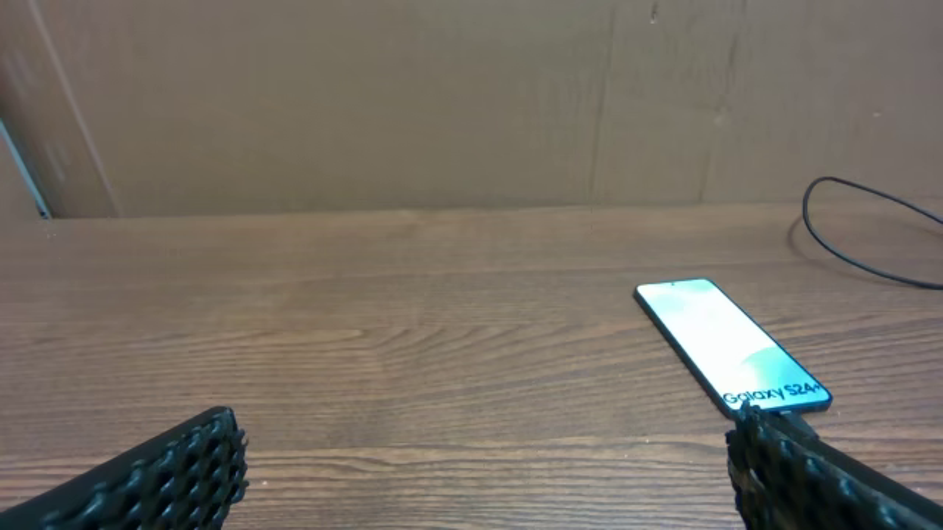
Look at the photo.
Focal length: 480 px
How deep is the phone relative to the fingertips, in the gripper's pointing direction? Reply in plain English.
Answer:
The remaining forward travel before the fingers are even with the phone is 21.1 cm.
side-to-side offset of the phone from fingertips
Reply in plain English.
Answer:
The arm's lateral step to align the jaws with the phone is 19.5 cm to the right.
